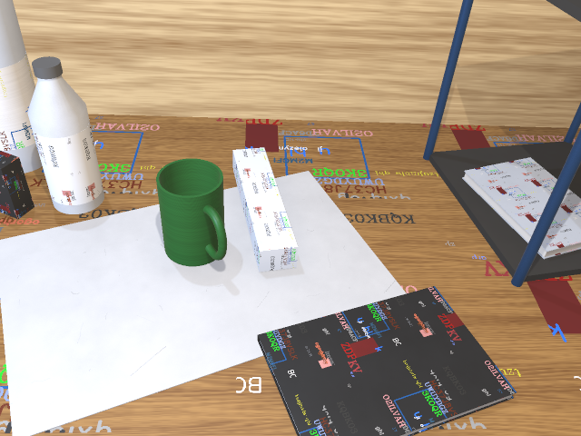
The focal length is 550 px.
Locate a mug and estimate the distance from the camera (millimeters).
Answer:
[192,213], 605 millimeters

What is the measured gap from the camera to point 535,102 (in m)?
1.119

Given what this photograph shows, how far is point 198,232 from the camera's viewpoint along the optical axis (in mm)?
625

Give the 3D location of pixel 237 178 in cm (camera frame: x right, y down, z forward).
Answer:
(-7.4, -5.5, 77.0)

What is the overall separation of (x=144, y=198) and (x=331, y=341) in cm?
33.6

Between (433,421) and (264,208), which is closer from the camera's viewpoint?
(433,421)

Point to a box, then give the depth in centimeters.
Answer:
[264,211], 68.8 centimeters

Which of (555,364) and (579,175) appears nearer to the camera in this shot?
(555,364)

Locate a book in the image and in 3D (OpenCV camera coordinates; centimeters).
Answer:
(382, 369), at (9.2, 15.0, 55.1)

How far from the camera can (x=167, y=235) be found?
64.1 centimetres

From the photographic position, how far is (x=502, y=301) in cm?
64.6

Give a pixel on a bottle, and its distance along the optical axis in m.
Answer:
[64, 141], 0.649 m

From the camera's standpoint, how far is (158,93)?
1.072 m

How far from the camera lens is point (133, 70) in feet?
3.411

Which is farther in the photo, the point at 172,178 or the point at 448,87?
the point at 448,87

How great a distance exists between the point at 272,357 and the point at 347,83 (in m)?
0.669

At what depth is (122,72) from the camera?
1.041m

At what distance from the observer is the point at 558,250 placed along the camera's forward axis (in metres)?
0.693

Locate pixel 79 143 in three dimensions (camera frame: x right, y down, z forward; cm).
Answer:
(-25.2, -8.8, 66.2)

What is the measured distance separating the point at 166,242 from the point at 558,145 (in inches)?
25.43

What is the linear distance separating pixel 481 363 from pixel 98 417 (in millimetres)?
375
